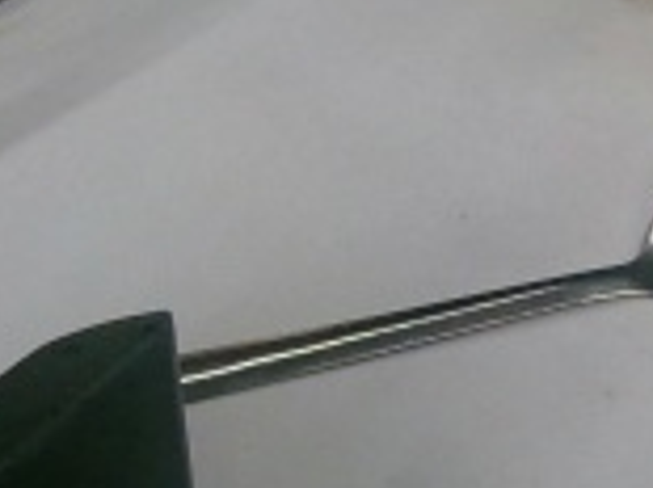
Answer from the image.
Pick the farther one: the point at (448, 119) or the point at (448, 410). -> the point at (448, 119)
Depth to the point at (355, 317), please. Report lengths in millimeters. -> 146mm
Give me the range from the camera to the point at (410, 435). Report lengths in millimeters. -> 133mm
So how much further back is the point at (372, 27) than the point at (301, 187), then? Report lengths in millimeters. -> 24mm
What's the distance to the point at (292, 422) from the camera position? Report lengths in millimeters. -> 135mm
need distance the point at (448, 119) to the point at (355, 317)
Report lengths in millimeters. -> 46mm
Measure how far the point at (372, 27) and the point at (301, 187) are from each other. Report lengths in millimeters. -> 44mm
